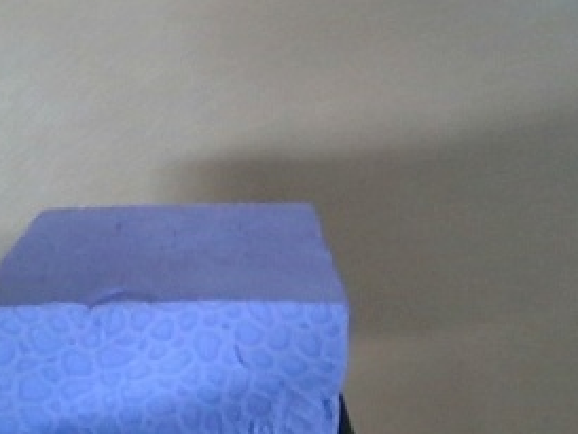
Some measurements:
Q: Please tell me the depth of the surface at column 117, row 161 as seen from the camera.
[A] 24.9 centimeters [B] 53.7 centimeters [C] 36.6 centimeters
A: A
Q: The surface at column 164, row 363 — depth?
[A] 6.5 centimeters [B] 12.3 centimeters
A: B
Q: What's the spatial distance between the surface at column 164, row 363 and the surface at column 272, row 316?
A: 1.8 centimeters
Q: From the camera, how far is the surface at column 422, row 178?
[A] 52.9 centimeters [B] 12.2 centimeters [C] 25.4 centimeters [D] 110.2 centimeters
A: C
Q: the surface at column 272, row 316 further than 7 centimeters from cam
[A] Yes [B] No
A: A
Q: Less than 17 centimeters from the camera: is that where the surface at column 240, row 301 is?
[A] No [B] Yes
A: B
